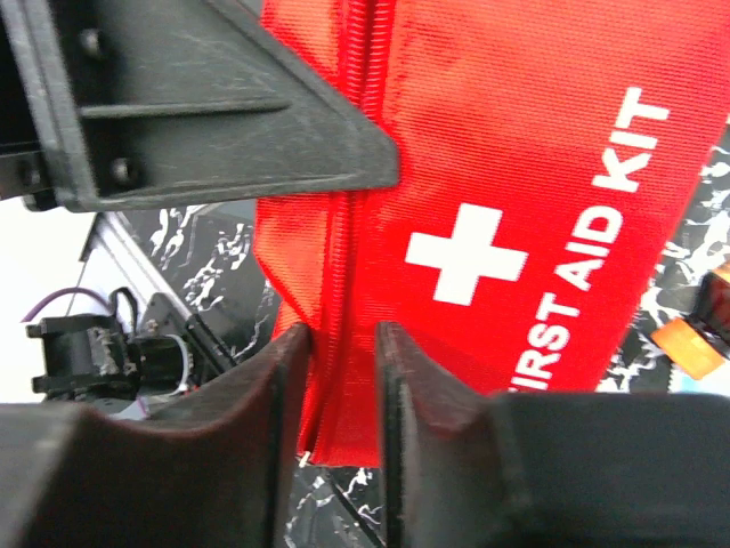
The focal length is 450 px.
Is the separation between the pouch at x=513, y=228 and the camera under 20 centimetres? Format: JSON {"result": true}
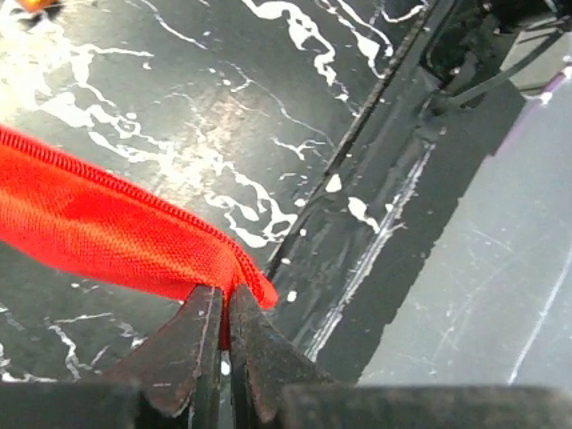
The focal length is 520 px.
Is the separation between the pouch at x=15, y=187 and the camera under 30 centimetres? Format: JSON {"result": true}
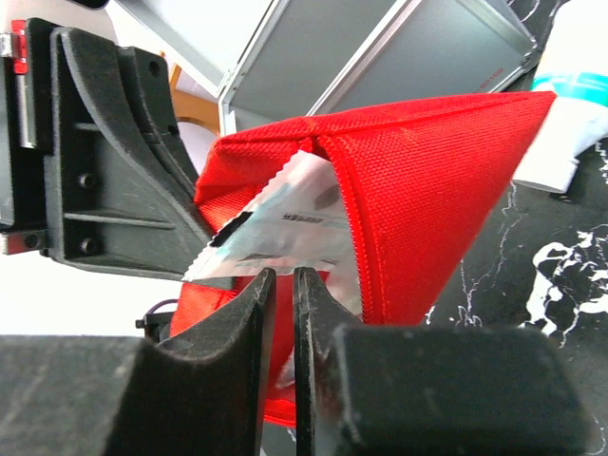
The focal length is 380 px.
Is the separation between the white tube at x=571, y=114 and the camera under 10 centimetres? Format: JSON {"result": false}
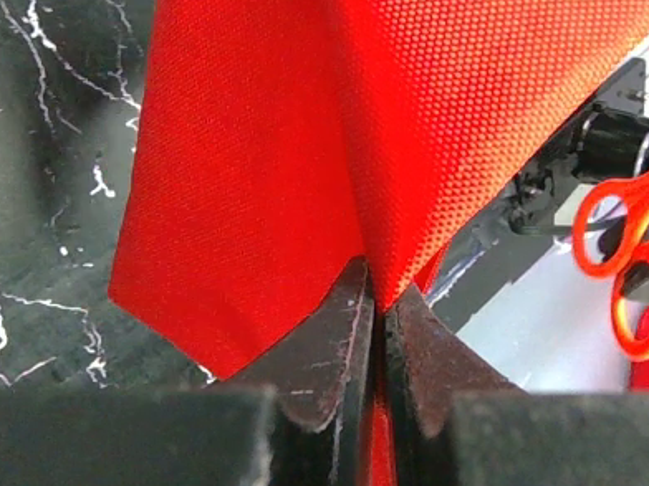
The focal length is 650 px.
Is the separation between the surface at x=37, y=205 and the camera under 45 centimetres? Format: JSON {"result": true}
